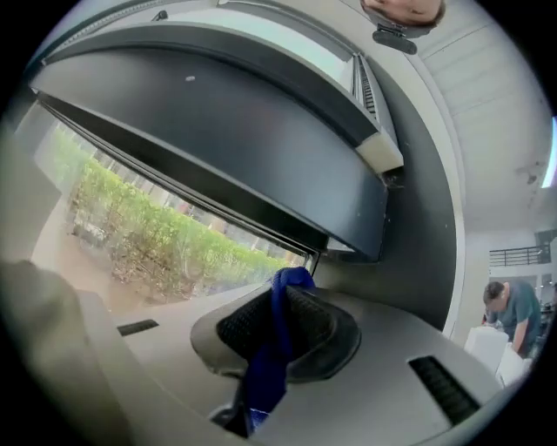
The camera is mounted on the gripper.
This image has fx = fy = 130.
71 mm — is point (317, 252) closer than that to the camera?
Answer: Nope.
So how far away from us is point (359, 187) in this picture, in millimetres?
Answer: ~72 mm.
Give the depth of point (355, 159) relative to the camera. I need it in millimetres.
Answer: ~75 mm.
